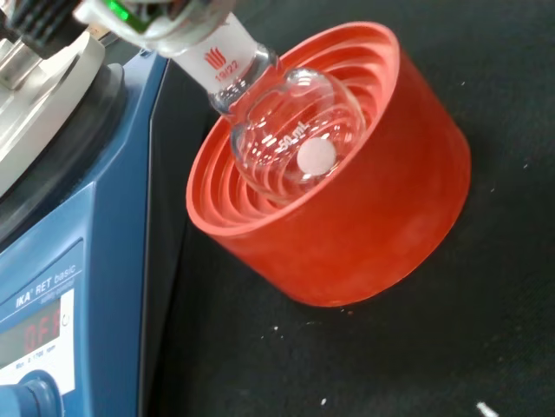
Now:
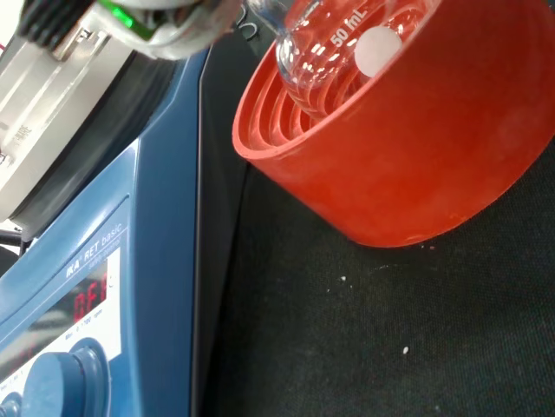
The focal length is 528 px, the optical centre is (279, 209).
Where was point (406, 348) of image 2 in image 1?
[324, 400]
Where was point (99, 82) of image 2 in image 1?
[54, 119]
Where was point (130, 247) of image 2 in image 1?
[84, 289]
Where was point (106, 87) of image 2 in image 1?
[60, 123]
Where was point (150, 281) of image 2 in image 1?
[103, 322]
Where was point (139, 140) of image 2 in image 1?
[94, 183]
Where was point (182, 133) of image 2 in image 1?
[134, 174]
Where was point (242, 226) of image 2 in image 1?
[184, 259]
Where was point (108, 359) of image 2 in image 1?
[62, 393]
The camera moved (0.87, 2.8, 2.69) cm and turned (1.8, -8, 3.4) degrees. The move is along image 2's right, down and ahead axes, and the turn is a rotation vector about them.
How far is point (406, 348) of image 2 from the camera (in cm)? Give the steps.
Same point in image 1: (324, 400)
Lens distortion: small
Corrected for the turn = (324, 400) rotated by (-1.8, 8, -3.4) degrees = (413, 418)
Disparity in y = 418 − 348 = 70 px
Pixels from centre = 418 − 209 = 209 px
Depth = (focal length × move down − pixels from centre × move ahead) ÷ disparity = (528 × 2.8 − 209 × 2.69) ÷ 70 = (1478.4 − 562.21) ÷ 70 = 916.19 ÷ 70 = 13.1 cm
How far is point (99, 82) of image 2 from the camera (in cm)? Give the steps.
Same point in image 1: (54, 119)
Lens distortion: small
Corrected for the turn = (54, 119) rotated by (-1.8, 8, -3.4) degrees = (133, 151)
Disparity in y = 151 − 82 = 69 px
Pixels from centre = 151 − 209 = -58 px
Depth = (focal length × move down − pixels from centre × move ahead) ÷ disparity = (528 × 2.8 − (-58) × 2.69) ÷ 69 = (1478.4 − (-156.02)) ÷ 69 = 1634.42 ÷ 69 = 23.7 cm
